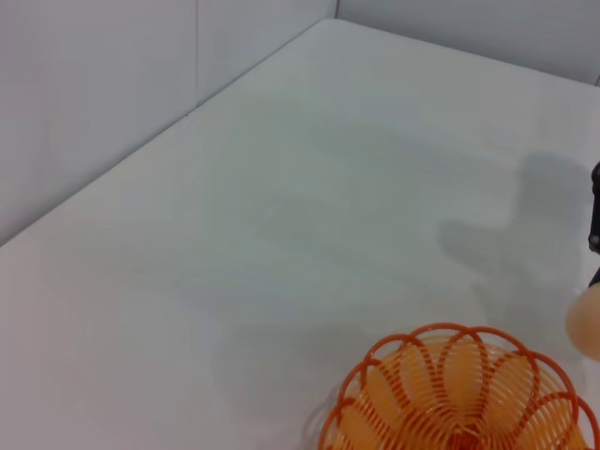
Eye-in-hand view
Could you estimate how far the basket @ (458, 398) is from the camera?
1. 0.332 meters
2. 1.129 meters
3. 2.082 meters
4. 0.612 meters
1.
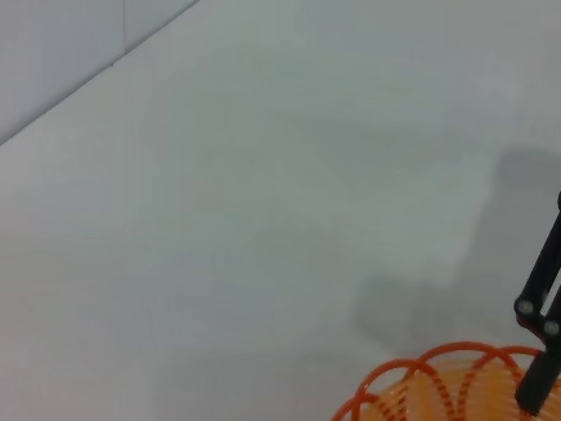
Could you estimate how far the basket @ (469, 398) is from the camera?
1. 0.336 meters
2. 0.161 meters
1.
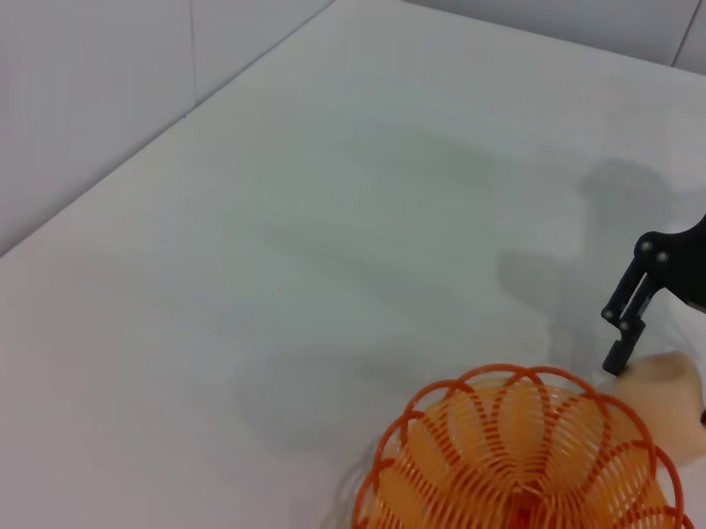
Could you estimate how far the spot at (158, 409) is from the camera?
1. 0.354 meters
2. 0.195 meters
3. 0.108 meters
1.
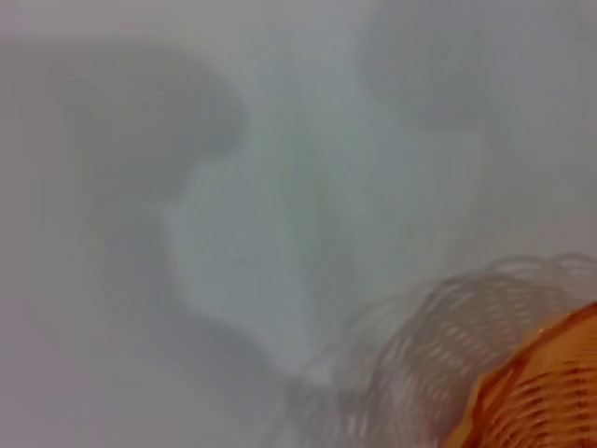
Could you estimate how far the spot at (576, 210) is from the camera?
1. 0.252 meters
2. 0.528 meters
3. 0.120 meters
1.
